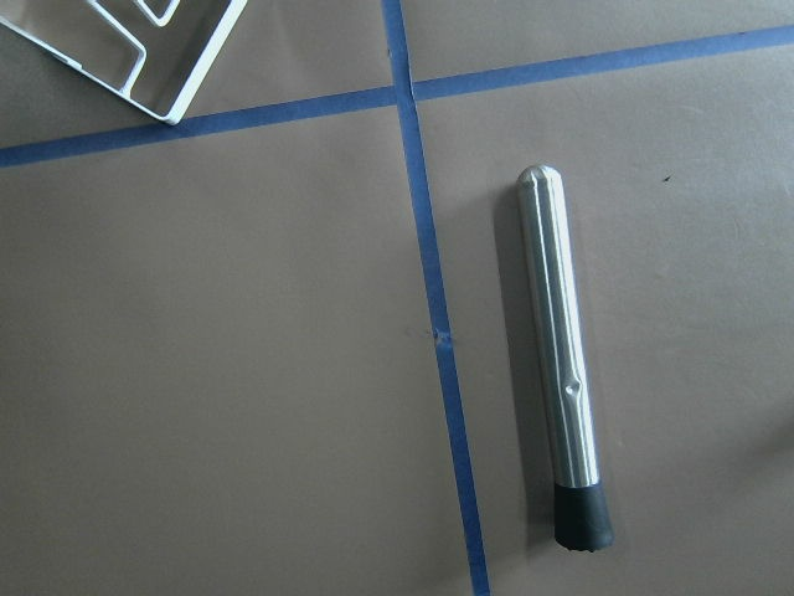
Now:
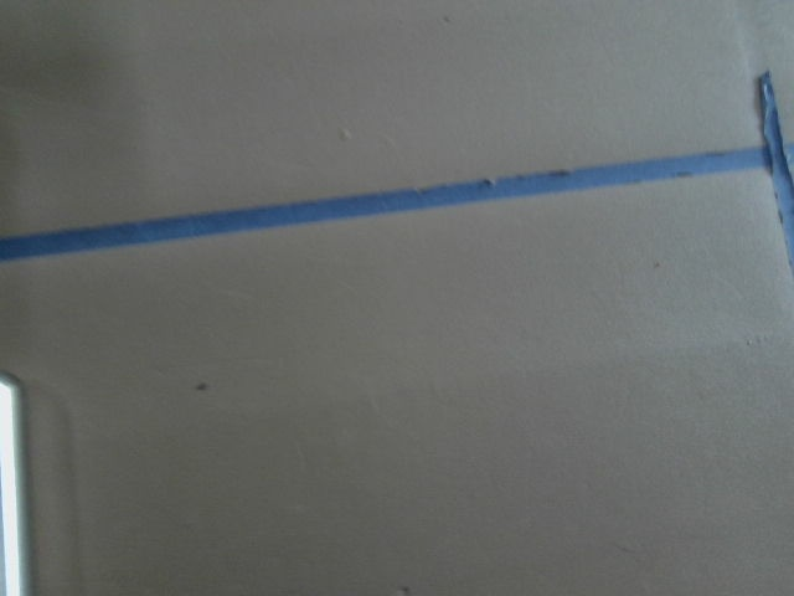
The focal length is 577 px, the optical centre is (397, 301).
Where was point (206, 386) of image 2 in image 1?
[670, 179]
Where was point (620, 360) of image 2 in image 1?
out of view
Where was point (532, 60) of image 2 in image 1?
out of view
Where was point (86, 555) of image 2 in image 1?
[593, 296]
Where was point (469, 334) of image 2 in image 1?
out of view
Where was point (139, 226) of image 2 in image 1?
[619, 54]
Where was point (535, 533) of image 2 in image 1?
out of view
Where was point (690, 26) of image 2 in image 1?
out of view
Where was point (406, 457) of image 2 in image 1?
out of view
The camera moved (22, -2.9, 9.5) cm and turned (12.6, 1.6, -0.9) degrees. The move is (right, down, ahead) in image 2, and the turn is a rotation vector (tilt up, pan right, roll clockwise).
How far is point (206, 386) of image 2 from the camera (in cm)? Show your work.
Same point in image 1: (670, 179)
Lens distortion: small
Without the rotation = (670, 179) rotated by (-12.6, -1.6, 0.9) degrees = (646, 312)
Disparity in x = 646 - 206 = 440 px
Pixels from centre = 646 - 397 = 249 px
Depth = (focal length * move right - pixels from centre * move ahead) / disparity = (577 * 22 - 249 * 9.5) / 440 = (12694 - 2365.5) / 440 = 10328.5 / 440 = 23.5 cm
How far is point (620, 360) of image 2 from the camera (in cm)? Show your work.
Same point in image 1: out of view, so can't triangulate
Depth by eye: about 24.9 cm
